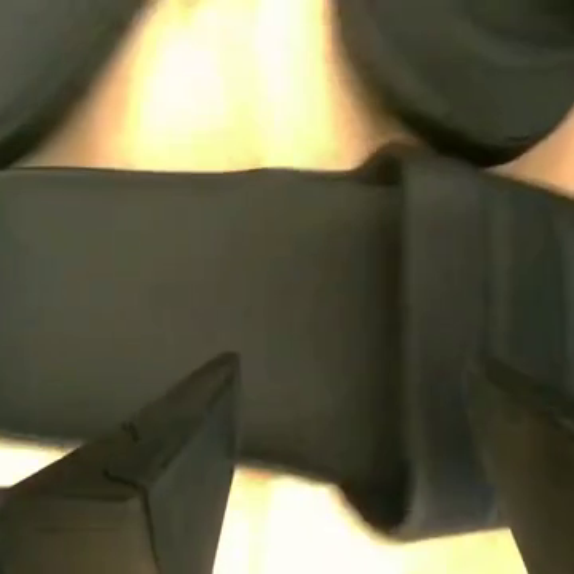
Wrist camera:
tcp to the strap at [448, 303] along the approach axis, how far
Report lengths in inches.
1.7

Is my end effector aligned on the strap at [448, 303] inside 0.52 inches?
No.

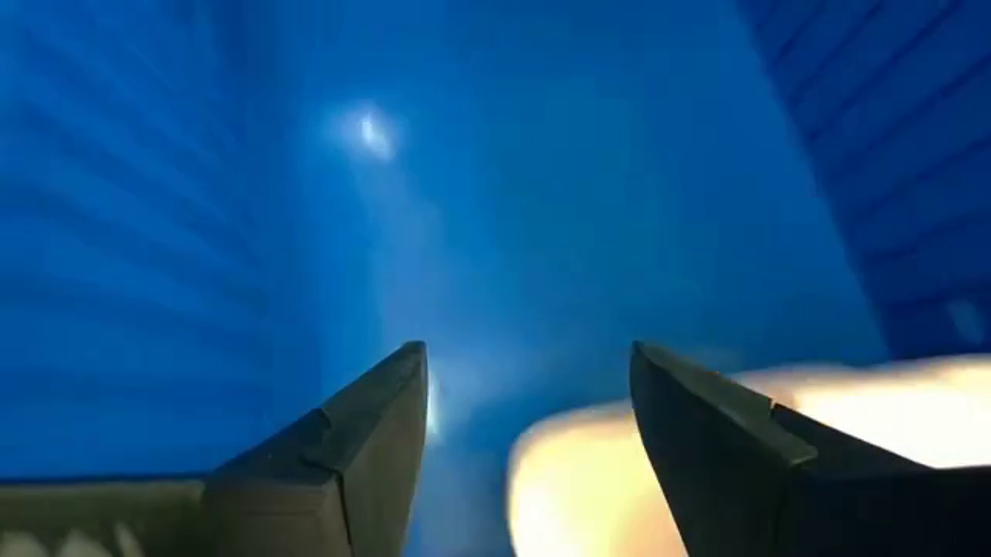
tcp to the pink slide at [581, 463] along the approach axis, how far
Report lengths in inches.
3.8

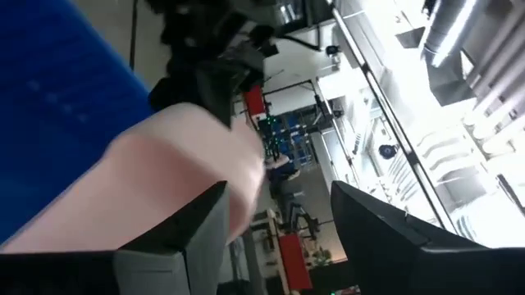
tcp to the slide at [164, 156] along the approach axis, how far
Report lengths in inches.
2.5

